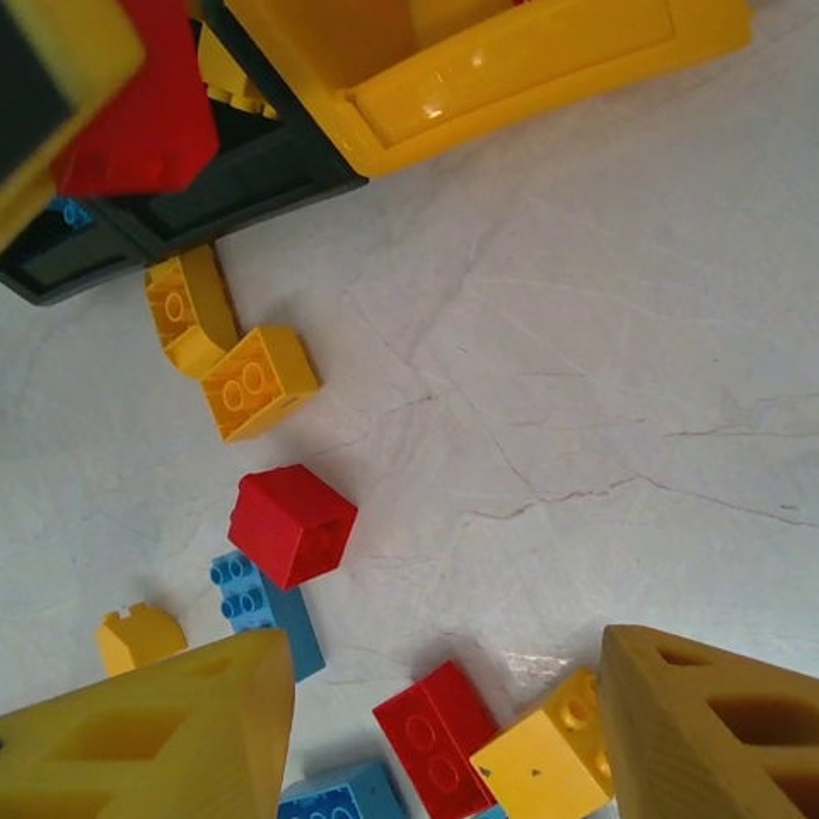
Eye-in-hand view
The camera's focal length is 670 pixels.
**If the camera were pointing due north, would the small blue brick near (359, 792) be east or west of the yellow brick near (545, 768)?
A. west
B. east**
A

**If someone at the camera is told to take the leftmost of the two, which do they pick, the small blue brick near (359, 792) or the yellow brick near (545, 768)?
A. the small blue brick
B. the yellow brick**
A

